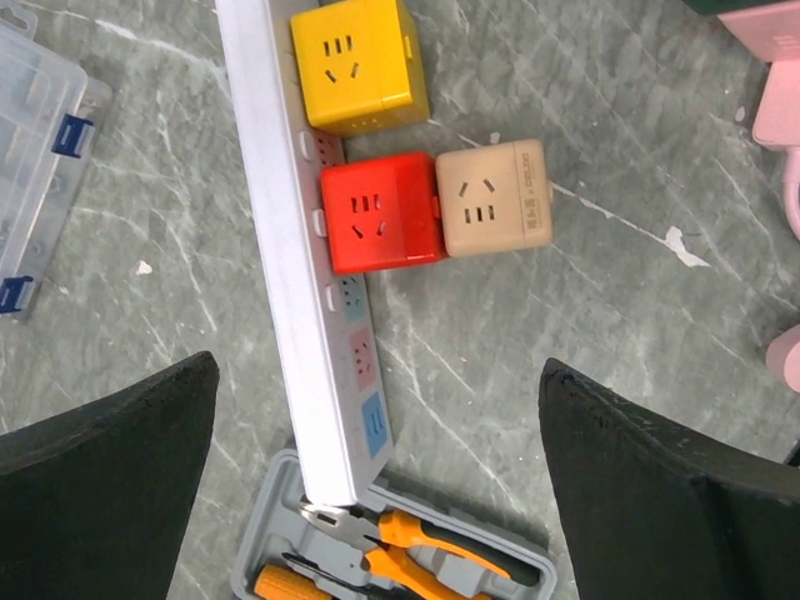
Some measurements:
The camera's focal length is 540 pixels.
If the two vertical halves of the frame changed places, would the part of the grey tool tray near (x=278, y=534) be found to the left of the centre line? no
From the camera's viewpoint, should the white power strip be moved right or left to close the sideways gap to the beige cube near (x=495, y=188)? right
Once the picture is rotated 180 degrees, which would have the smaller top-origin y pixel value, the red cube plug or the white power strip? the white power strip
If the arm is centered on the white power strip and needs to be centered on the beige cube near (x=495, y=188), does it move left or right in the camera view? right
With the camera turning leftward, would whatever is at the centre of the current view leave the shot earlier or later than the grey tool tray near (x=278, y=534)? earlier
